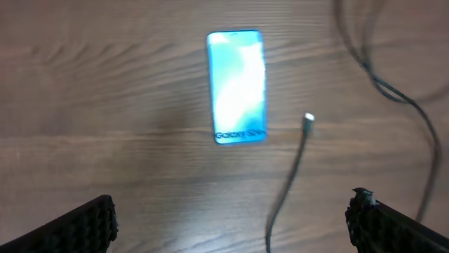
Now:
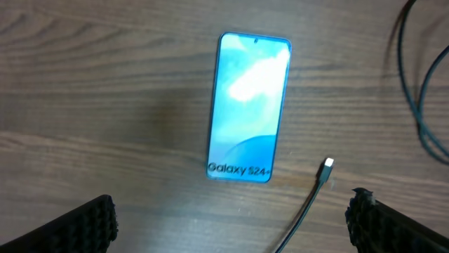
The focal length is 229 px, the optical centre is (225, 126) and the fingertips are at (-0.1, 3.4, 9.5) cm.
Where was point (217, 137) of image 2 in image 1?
[218, 111]
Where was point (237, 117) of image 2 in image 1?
[231, 93]
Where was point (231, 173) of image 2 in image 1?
[234, 137]
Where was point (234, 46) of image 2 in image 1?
[219, 41]
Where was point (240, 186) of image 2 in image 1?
[244, 147]
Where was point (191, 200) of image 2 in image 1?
[207, 166]
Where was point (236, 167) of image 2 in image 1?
[236, 132]
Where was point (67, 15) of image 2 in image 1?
[95, 40]
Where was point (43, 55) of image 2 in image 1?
[79, 73]
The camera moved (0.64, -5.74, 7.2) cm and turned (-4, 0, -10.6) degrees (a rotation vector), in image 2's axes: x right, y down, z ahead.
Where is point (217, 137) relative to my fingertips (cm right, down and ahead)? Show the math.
In image 1: (218, 111)
Lens distortion: small
Without the rotation = (218, 111) rotated by (4, 0, 10.6) degrees = (222, 94)
Disparity in y = 94 - 137 = -43 px
Pixels from centre = 94 - 126 = -32 px
Depth = (focal length * move down - pixels from centre * move ahead) / disparity = (229 * (-5.74) - (-32) * 7.2) / (-43) = (-1314.46 - (-230.4)) / (-43) = -1084.06 / (-43) = 25.2 cm
Right of the camera = (x - centre x) * depth / focal length = (217 - 225) * 25.2 / 229 = -0.9 cm
Down from the camera = (y - centre y) * depth / focal length = (137 - 126) * 25.2 / 229 = 1.2 cm
From the fingertips = (right, down, depth) - fingertips = (-0.9, 1.2, 25.2) - (-0.1, 3.4, 9.5) = (-0.8, -2.2, 15.7) cm
Between the fingers? no
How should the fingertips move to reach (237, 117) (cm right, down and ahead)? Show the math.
In image 1: (231, 93)
Lens distortion: small
Without the rotation = (231, 93) rotated by (4, 0, 10.6) degrees = (239, 78)
Disparity in y = 78 - 117 = -39 px
Pixels from centre = 78 - 126 = -48 px
Depth = (focal length * move down - pixels from centre * move ahead) / disparity = (229 * (-5.74) - (-48) * 7.2) / (-39) = (-1314.46 - (-345.6)) / (-39) = -968.86 / (-39) = 24.8 cm
Right of the camera = (x - centre x) * depth / focal length = (237 - 225) * 24.8 / 229 = 1.3 cm
Down from the camera = (y - centre y) * depth / focal length = (117 - 126) * 24.8 / 229 = -1.0 cm
From the fingertips = (right, down, depth) - fingertips = (1.3, -1.0, 24.8) - (-0.1, 3.4, 9.5) = (1.4, -4.4, 15.3) cm
Between the fingers? no
